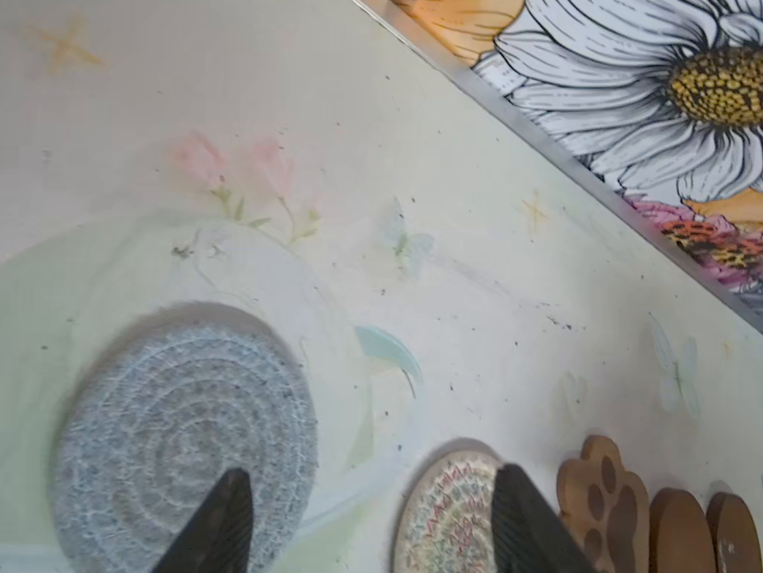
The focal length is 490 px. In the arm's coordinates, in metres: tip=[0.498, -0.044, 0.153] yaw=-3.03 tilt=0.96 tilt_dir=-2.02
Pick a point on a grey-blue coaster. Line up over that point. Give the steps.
Grey-blue coaster: pixel (196, 405)
Where the gripper would land: (163, 440)
Gap right in the image: about 0.011 m
Gap up in the image: about 0.012 m
Image right, in the arm's axes = (cos(yaw), sin(yaw)) = (cos(-3.03), sin(-3.03)) = (-0.994, -0.111)
Image up, in the arm's axes = (-sin(yaw), cos(yaw)) = (0.111, -0.994)
Move = gap right * image right + gap up * image up = 0.011 * (-0.994, -0.111) + 0.012 * (0.111, -0.994) = (-0.010, -0.013) m
New position = tip + move = (0.498, -0.044) + (-0.010, -0.013) = (0.488, -0.057) m
Distance to move = sqrt((-0.010)^2 + (-0.013)^2) = 0.016 m
Already lined up (within 0.02 m)? 0.016 < 0.02, so yes
